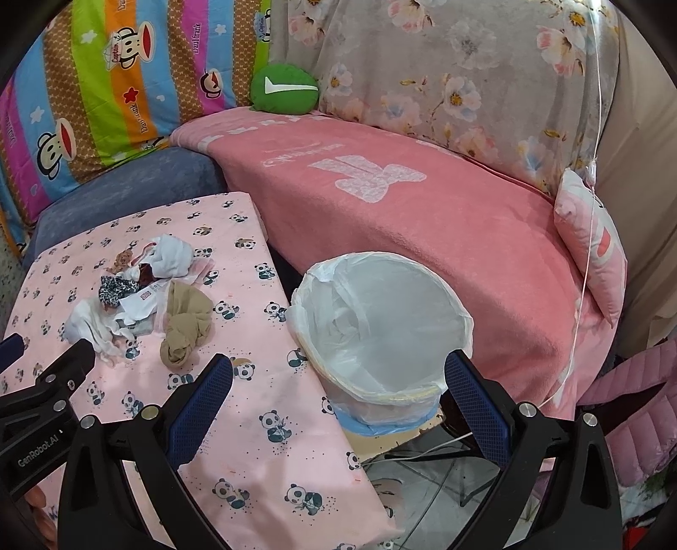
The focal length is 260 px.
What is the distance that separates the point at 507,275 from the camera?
0.39 metres

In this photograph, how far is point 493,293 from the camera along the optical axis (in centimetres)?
36.4

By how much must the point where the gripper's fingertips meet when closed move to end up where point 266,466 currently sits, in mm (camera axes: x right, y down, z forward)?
(-71, 135, 69)

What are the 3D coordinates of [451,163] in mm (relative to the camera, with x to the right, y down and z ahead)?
(368, -403, 746)

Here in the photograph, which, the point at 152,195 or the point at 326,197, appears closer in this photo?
the point at 326,197

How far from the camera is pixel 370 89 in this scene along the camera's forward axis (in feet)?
2.90

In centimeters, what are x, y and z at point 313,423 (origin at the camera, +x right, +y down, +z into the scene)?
(-2.7, 13.9, 23.6)

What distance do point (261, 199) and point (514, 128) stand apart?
0.85 meters

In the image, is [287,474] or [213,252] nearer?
[287,474]

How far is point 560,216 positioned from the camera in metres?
0.42

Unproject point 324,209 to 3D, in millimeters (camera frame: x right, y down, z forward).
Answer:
(-31, -149, 501)

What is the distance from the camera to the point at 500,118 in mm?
641

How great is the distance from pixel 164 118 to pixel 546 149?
57.18 inches

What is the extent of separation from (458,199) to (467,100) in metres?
0.50

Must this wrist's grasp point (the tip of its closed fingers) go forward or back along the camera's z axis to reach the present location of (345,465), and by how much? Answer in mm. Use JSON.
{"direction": "forward", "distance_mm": 80}

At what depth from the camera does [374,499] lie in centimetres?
18.7

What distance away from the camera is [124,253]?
32.6cm

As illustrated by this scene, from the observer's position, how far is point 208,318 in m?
0.28

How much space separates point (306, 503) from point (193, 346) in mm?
206

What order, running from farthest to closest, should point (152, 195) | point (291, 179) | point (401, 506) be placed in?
point (152, 195), point (291, 179), point (401, 506)

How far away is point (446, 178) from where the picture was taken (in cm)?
63.6

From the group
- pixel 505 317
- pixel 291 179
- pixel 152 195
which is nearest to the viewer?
pixel 505 317

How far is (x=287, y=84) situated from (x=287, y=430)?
134.8cm

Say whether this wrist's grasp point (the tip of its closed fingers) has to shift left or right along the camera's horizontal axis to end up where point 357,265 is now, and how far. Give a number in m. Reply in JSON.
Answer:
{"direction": "right", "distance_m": 0.026}

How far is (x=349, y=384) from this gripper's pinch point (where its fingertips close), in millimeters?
141

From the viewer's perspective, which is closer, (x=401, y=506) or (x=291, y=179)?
(x=401, y=506)

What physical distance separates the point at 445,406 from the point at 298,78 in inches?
56.96
